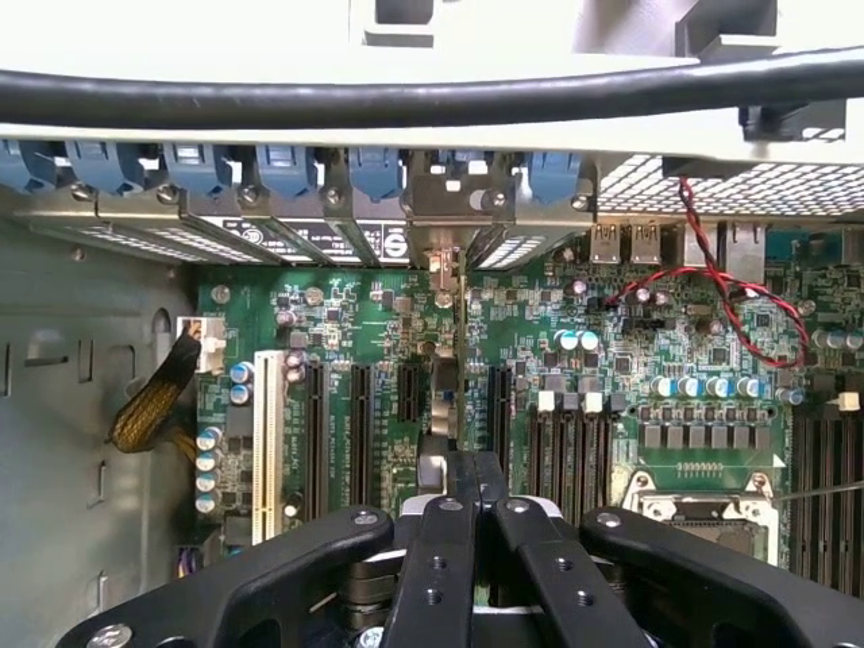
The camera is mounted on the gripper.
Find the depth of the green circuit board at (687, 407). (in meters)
Approximately 0.244 meters.
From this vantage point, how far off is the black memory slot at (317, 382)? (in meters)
Approximately 0.234 meters.
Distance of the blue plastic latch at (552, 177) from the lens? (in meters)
Approximately 0.122 meters.
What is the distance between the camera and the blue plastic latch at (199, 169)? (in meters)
Approximately 0.118 meters.
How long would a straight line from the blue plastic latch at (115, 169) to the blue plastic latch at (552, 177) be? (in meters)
Approximately 0.098 meters.
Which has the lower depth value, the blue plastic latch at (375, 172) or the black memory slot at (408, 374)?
The blue plastic latch.
